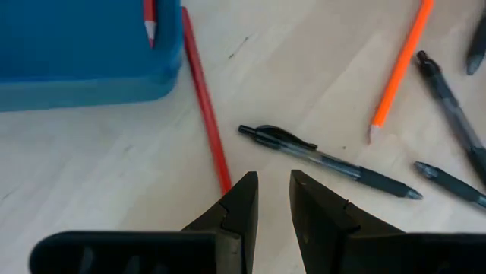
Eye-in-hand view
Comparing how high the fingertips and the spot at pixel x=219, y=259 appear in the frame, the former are higher.
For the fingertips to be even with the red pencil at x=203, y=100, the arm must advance 2.2 inches.
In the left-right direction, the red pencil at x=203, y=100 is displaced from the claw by 1.4 inches to the left.
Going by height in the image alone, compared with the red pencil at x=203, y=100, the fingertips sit lower.
